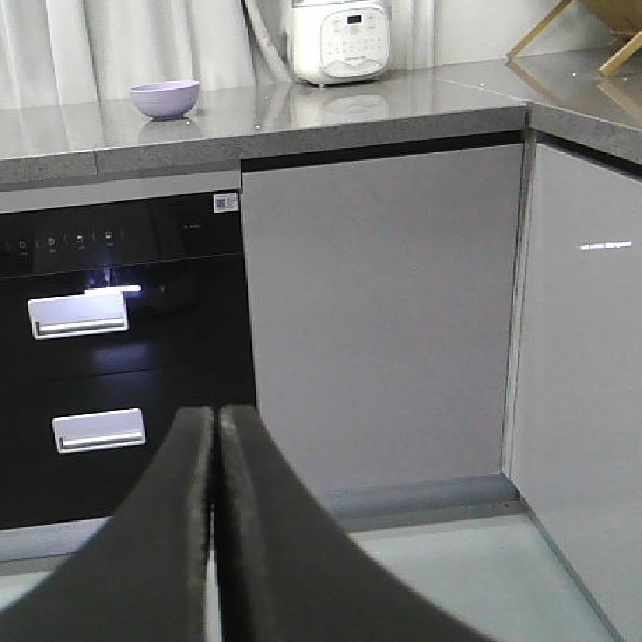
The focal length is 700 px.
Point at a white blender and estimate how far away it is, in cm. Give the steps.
Pixel: (339, 34)
Endpoints: (288, 28), (389, 28)
Span in the image = 389 − 288 = 101 px
Actual span ≈ 22.1 cm
Distance from the camera = focal length × actual span ÷ span in the image = 700 × 22.1 ÷ 101 = 153.2 cm
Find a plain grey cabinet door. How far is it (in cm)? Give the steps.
Pixel: (374, 322)
Endpoints: (253, 333), (509, 311)
Span in the image = √((509 − 253)² + (333 − 311)²) = 257 px
Actual span ≈ 45.2 cm
Distance from the camera = focal length × actual span ÷ span in the image = 700 × 45.2 ÷ 257 = 123.1 cm
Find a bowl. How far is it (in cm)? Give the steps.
Pixel: (164, 98)
Endpoints: (133, 104), (198, 97)
Span in the image = √((198 − 133)² + (104 − 97)²) = 65 px
Actual span ≈ 12.1 cm
Distance from the camera = focal length × actual span ÷ span in the image = 700 × 12.1 ÷ 65 = 130.3 cm
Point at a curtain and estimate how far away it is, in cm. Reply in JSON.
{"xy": [23, 42], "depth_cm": 162.1}
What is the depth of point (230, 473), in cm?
9.6
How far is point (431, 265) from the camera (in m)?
1.195
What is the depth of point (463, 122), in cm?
109.1
